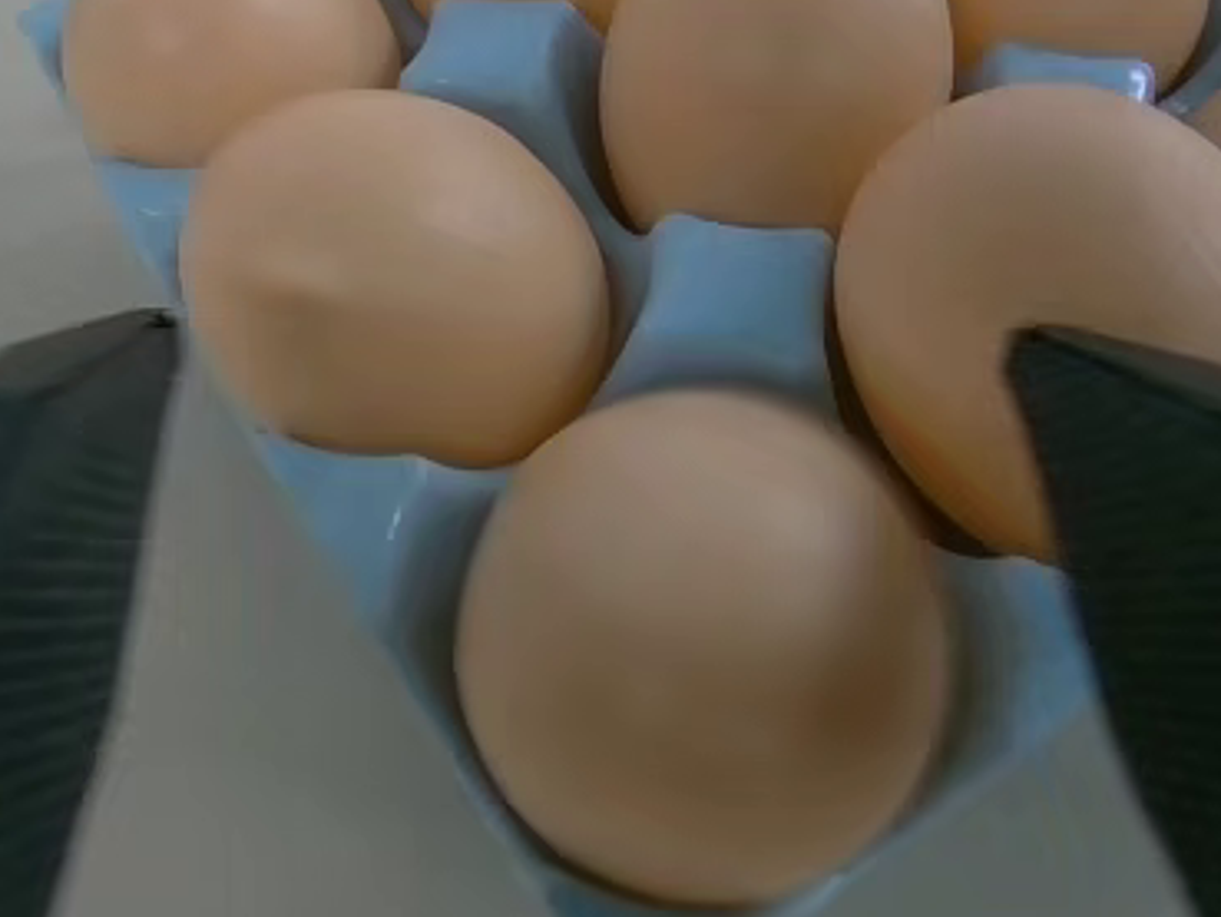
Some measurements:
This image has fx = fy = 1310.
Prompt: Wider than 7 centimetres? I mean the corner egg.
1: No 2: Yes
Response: 1

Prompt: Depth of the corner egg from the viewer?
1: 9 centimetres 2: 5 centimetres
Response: 1

